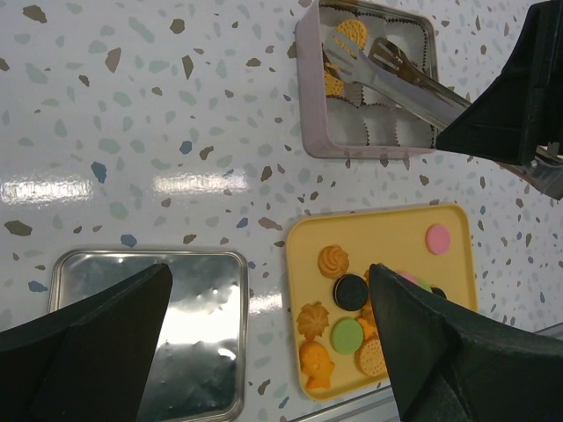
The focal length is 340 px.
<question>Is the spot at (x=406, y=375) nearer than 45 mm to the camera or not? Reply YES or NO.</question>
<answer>NO</answer>
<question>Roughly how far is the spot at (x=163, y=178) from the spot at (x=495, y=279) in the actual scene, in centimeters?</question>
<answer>53.4</answer>
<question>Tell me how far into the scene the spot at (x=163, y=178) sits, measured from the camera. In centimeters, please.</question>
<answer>36.0</answer>
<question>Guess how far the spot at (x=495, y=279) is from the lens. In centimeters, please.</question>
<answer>55.9</answer>
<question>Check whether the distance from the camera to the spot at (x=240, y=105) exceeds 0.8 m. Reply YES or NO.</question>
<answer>NO</answer>
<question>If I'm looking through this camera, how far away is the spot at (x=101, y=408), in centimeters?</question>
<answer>9.1</answer>
